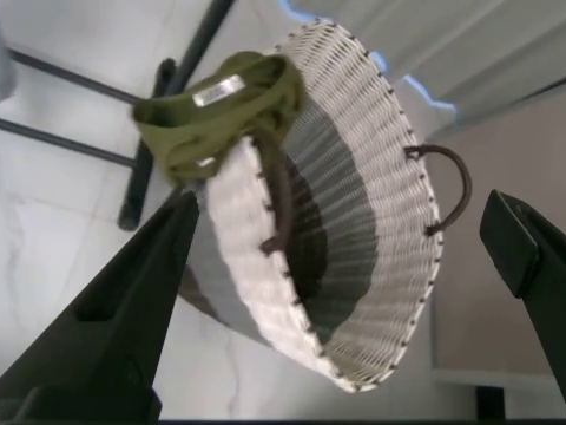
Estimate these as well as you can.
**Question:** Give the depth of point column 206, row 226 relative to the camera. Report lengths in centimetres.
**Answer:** 56 centimetres.

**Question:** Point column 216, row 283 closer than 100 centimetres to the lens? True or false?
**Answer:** True.

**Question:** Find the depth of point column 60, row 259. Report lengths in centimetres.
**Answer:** 74 centimetres.

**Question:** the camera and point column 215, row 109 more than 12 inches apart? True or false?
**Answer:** True.

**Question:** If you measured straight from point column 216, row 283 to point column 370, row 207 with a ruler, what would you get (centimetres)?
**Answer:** 33 centimetres.

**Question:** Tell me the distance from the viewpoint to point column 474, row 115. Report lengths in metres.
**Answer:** 1.40 metres.

